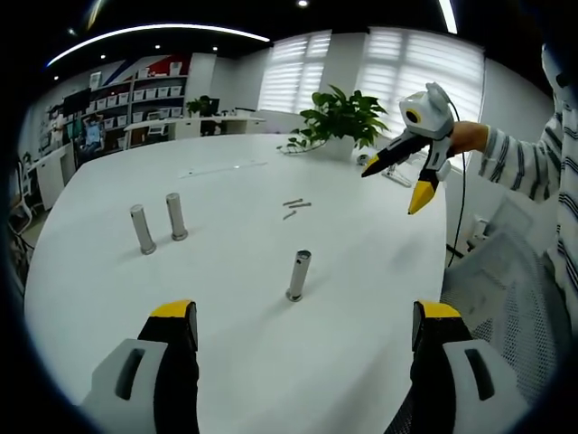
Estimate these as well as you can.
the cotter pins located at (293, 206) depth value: 0.38 m
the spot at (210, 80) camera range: 3.62 m
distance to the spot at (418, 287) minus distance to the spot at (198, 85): -3.21 m
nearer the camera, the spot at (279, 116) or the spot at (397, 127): the spot at (397, 127)
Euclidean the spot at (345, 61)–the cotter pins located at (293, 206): 3.01 m
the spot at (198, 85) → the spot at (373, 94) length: 4.27 m
